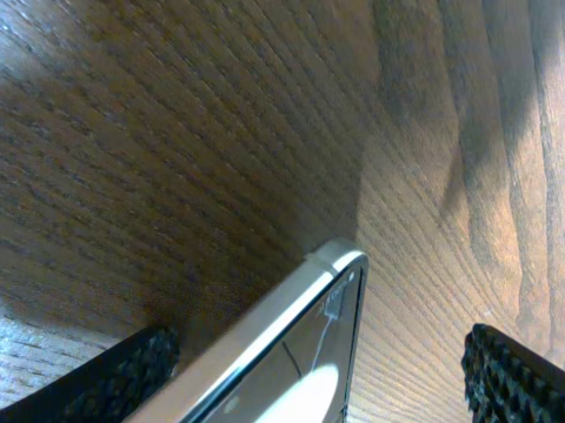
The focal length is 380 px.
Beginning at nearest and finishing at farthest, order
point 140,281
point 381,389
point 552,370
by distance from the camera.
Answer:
point 552,370, point 140,281, point 381,389

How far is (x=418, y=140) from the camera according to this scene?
0.319 feet

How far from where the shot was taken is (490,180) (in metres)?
0.117

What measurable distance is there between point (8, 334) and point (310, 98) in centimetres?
7.9

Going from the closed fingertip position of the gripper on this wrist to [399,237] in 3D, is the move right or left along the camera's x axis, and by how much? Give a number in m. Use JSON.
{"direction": "right", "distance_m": 0.028}

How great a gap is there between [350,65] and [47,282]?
0.249ft

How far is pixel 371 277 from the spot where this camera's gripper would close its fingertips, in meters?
0.034

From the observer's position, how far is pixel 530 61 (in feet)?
0.322

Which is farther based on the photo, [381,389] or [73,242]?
[381,389]

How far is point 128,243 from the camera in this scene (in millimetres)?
82

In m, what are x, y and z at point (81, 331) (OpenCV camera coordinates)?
(-0.044, 0.027, 0.089)

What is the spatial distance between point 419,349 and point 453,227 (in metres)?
0.064

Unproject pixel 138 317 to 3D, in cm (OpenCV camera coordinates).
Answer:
(-3.4, 2.5, 9.3)

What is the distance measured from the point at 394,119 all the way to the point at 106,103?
62 mm

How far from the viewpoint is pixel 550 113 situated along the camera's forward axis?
11.2 cm

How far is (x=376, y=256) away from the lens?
0.376 feet

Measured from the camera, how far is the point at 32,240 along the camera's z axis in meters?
0.075

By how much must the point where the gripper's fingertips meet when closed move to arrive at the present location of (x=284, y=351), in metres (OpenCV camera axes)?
(-0.008, -0.005, -0.018)

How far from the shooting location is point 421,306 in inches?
5.52

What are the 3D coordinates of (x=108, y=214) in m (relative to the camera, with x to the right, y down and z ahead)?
(-0.033, 0.001, 0.078)

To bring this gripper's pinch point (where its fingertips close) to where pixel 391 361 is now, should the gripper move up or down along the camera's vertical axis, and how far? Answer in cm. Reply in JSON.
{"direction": "down", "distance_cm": 2.8}

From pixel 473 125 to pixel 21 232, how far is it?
0.355ft

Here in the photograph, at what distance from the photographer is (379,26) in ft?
0.255

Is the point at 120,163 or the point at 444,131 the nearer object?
the point at 120,163

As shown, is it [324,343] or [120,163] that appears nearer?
[120,163]

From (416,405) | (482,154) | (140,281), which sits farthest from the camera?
(416,405)
